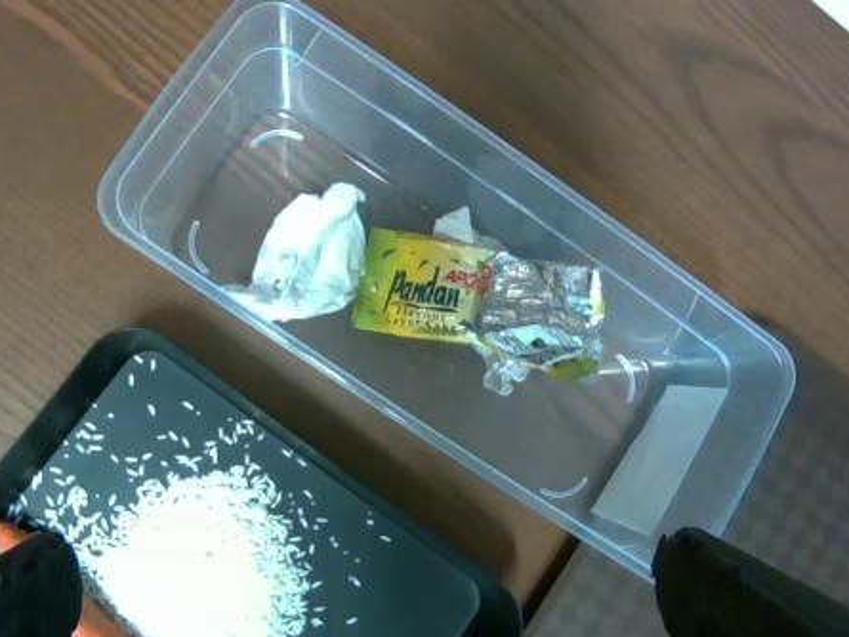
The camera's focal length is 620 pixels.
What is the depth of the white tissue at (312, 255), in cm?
33.4
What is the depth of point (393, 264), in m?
0.339
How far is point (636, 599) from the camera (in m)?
0.380
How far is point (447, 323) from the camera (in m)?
0.328
